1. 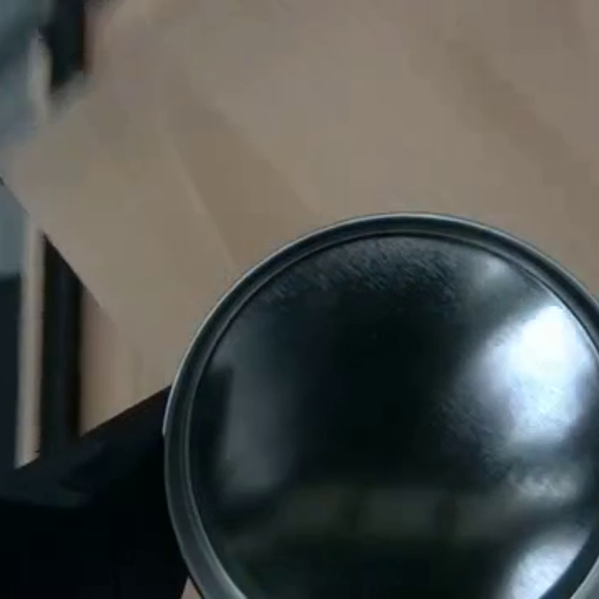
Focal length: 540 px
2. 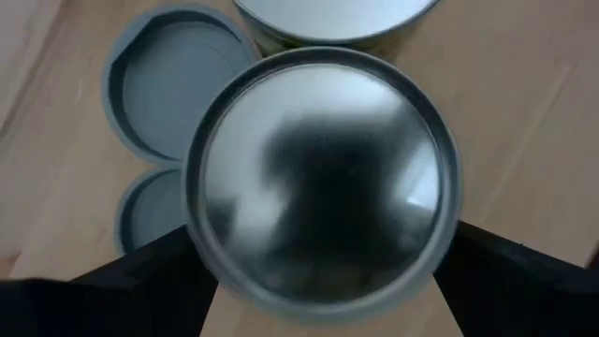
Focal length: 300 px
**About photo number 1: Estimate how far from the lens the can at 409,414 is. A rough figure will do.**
77 mm.

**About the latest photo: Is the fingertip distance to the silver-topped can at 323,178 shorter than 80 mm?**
Yes.

